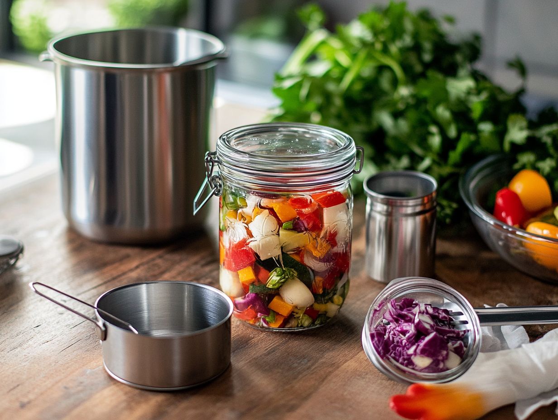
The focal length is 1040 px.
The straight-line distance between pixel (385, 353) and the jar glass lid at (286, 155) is 6.3 in.
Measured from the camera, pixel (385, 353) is 29.0 in away.
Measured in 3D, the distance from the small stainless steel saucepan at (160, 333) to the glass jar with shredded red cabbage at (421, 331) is 7.6 in.
